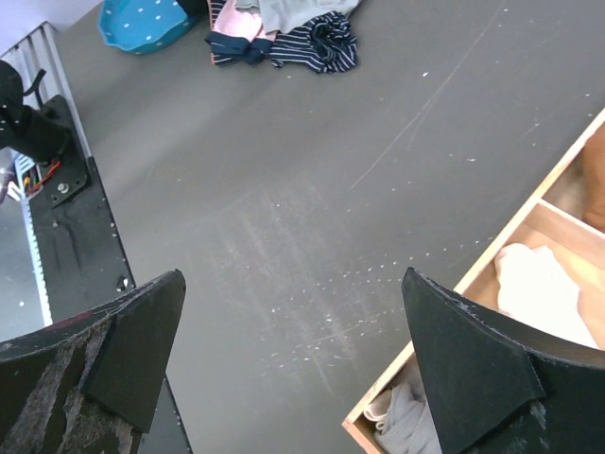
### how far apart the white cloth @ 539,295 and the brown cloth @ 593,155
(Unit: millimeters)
approx 110 millimeters

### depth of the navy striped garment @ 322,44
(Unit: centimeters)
Maybe 41.6 centimeters.

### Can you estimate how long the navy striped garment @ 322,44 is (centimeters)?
Roughly 10.2 centimeters at its longest.

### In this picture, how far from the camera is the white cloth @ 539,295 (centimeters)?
I'd say 26.8 centimeters.

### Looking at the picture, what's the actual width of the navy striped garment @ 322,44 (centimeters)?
Roughly 6.1 centimeters.

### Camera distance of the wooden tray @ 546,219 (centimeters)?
Roughly 28.5 centimeters.

